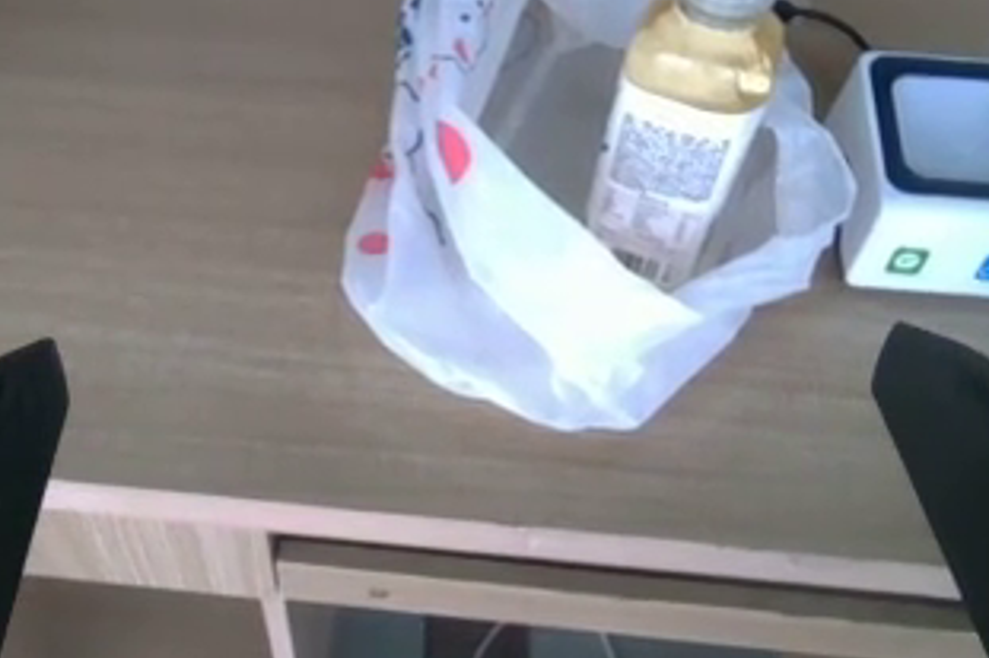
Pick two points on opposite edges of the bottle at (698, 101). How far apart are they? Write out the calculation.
True size ≈ 5.9 cm
Opposite edges: (622, 73), (759, 124)
Size in pixels = sqrt((759 - 622)^2 + (124 - 73)^2) = 146 px
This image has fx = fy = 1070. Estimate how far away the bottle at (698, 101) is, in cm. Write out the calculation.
Distance from the camera = focal length * true size / size in pixels = 1070 * 5.9 / 146 = 43.2 cm
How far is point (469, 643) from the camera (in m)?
1.154
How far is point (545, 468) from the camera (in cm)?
47.0
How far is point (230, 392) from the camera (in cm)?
48.9
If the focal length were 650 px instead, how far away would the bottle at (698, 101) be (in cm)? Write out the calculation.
Distance from the camera = focal length * true size / size in pixels = 650 * 5.9 / 146 = 26.3 cm
